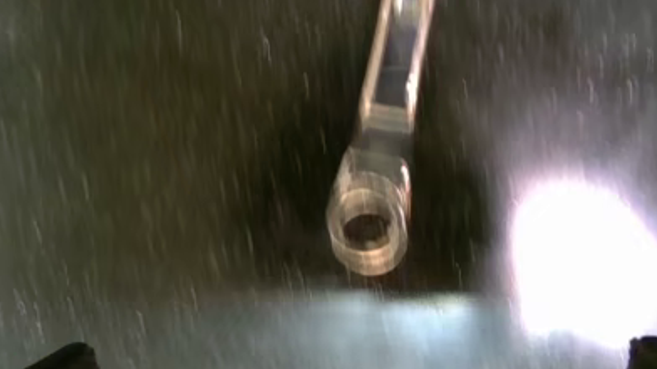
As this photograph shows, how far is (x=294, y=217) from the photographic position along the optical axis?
16.0 cm

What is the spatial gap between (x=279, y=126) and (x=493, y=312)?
0.272 ft

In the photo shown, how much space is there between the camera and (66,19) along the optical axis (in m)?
0.15

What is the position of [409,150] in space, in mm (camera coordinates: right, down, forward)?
(23, -10, 152)

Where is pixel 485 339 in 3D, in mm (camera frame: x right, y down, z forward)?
(47, 46, 161)

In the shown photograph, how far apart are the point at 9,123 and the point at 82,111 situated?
0.076 feet

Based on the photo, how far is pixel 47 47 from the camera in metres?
0.16

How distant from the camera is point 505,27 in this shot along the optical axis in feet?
0.47

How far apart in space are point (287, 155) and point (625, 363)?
0.387ft

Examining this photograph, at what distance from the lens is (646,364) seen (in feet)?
0.28

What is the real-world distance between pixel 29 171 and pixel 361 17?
0.355 ft

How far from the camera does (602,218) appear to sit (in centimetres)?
15.1

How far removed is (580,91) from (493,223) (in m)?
0.04

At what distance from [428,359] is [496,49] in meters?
0.09

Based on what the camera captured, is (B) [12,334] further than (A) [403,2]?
Yes

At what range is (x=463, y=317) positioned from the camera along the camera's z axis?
160 mm

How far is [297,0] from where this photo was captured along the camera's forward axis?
0.15 metres

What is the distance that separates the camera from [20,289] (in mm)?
173

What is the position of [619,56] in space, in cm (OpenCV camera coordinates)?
(7.8, -3.5, 14.2)

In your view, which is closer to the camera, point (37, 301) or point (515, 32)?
point (515, 32)
